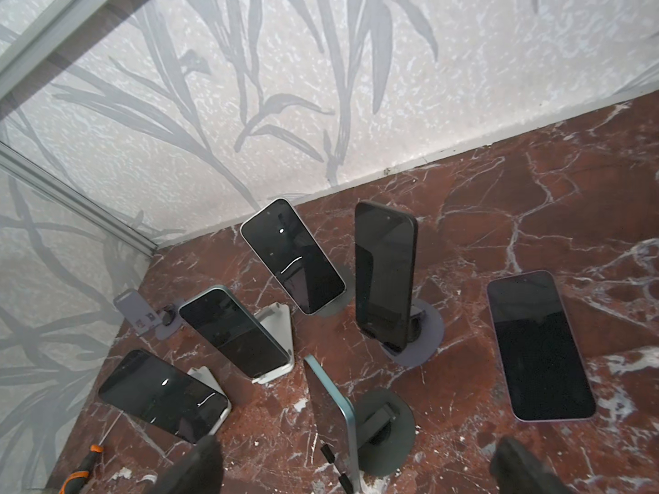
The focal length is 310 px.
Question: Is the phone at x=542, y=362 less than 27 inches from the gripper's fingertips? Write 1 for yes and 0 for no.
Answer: 1

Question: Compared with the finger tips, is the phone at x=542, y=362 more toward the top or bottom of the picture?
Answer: The phone at x=542, y=362 is nearer the top of the picture than the finger tips.

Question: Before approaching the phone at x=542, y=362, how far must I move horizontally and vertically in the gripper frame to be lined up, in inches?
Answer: It's 7.4 inches right and 4.9 inches down.

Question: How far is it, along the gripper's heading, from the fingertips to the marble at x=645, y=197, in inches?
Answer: 11.3 inches along the approach axis.

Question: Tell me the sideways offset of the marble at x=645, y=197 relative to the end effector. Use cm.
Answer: 32.7 centimetres right or so.

